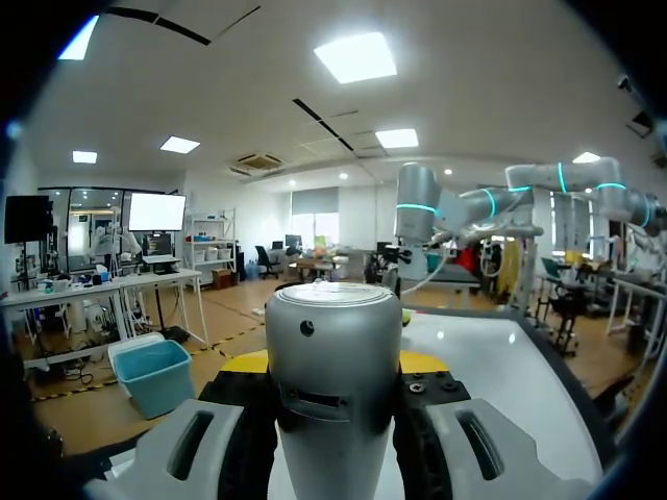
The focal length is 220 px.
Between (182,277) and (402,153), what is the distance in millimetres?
3862

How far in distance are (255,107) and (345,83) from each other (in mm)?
1124

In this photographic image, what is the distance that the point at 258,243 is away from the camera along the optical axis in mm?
5754

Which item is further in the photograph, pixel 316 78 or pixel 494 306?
pixel 494 306

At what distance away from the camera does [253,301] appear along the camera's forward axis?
11.060 ft

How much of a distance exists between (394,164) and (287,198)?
351.5 cm

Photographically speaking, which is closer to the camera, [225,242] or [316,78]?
[316,78]

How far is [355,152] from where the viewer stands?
3.744m

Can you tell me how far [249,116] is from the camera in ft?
7.382

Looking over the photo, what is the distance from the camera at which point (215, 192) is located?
443.9 cm

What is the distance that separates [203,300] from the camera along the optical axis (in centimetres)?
316.6

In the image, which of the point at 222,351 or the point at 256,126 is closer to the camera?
the point at 222,351

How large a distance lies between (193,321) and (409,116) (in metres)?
3.809

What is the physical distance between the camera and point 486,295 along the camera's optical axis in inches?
145.62

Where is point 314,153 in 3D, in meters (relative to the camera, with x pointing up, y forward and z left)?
(1.946, 3.788, 0.456)

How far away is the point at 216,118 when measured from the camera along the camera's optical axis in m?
2.121

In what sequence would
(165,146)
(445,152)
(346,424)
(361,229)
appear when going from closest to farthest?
(346,424)
(165,146)
(445,152)
(361,229)

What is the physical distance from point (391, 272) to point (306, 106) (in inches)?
99.72

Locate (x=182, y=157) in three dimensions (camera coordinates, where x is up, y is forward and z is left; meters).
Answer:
(1.903, 3.107, 2.963)

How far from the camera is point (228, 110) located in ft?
6.630

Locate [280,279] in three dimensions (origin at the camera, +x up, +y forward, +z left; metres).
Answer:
(-0.541, 5.263, 1.413)

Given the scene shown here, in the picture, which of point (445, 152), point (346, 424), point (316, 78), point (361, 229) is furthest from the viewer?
point (361, 229)

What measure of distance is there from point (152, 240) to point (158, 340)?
1.003 meters
